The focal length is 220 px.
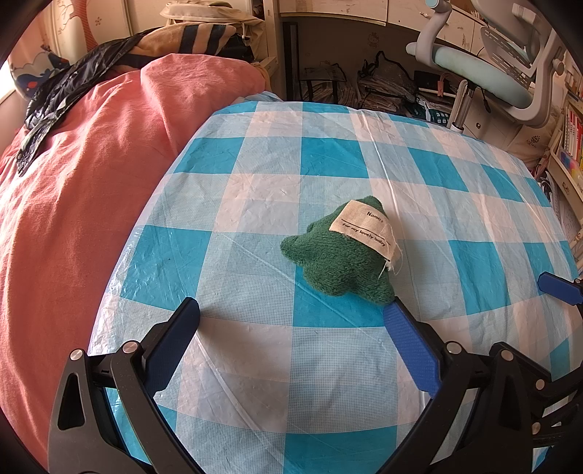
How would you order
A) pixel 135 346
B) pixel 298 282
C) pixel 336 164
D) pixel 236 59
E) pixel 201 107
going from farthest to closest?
pixel 236 59
pixel 201 107
pixel 336 164
pixel 298 282
pixel 135 346

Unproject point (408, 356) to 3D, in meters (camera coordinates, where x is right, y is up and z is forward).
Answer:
(0.051, -0.051, 0.077)

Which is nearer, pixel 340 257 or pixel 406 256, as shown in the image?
pixel 340 257

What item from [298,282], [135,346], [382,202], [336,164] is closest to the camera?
[135,346]

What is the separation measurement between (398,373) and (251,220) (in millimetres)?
125

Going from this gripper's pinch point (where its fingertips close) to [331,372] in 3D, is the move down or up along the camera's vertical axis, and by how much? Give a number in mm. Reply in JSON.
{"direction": "down", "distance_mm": 29}

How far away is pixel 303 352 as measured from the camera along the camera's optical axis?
9.8 centimetres

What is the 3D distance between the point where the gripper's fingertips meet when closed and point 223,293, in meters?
0.039

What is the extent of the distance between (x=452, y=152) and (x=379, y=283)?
0.211 meters

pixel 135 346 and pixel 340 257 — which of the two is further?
pixel 340 257

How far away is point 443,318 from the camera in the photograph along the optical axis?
102 mm

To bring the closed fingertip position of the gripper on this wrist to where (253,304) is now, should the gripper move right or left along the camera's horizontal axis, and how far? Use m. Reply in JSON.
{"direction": "left", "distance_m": 0.019}

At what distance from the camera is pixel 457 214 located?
0.145 metres

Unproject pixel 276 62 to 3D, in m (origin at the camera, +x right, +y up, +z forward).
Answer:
(-0.050, 0.630, 0.632)

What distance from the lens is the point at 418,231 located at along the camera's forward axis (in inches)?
5.39

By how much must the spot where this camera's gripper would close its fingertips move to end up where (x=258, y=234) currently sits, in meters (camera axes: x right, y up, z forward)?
(-0.019, 0.036, 0.007)

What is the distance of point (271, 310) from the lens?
0.111 m

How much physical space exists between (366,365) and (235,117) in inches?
10.21

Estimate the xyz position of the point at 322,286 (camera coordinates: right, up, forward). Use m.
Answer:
(0.014, -0.021, 0.096)

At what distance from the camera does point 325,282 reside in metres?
0.096

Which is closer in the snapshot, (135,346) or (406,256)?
(135,346)

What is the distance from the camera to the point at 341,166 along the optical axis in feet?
0.574

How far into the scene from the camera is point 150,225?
0.142m

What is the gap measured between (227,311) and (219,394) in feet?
0.146

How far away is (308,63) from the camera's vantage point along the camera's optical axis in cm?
107.7

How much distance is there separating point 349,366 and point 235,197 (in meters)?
0.130

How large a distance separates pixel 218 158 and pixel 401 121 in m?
0.215
